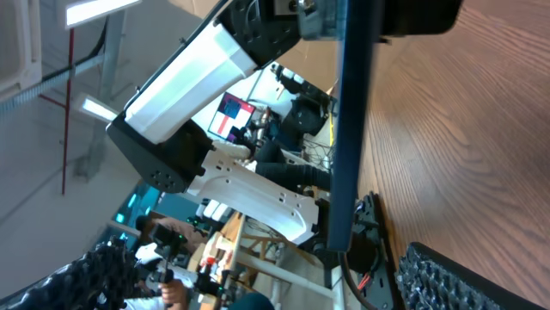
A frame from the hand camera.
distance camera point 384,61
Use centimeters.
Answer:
87.6 centimeters
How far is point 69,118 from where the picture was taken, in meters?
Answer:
3.412 meters
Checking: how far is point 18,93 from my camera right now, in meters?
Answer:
2.123 meters
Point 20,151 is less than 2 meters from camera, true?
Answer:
nope
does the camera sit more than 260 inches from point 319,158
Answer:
nope
